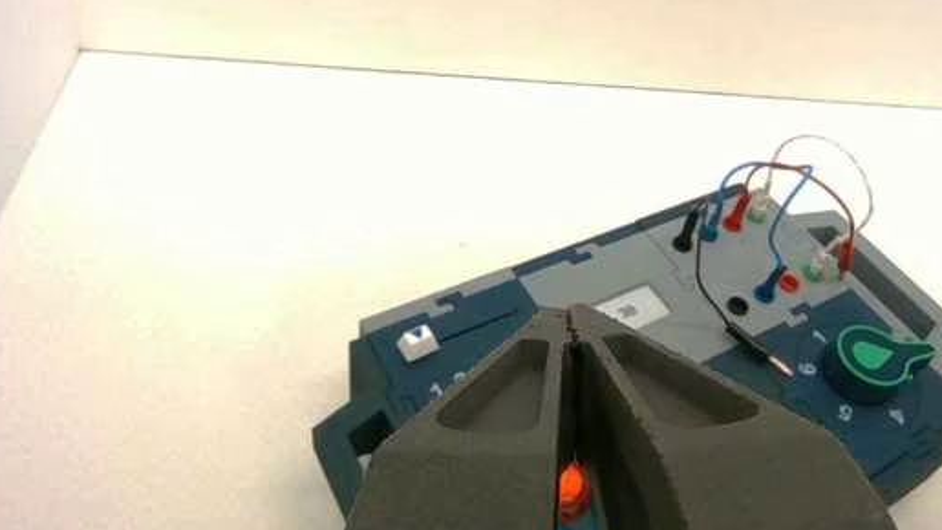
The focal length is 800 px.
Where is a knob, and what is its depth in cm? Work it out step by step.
Position in the image: (869, 360)
Edges: (823, 351), (910, 379)
Size in pixels = sqrt((910 - 823)**2 + (379 - 351)**2) = 91 px
Real size ~ 4.9 cm
Depth = focal length * real size / size in pixels = 800 * 4.9 / 91 = 43.1 cm
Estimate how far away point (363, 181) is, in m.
0.64
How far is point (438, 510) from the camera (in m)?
0.07
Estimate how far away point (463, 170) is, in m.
0.67
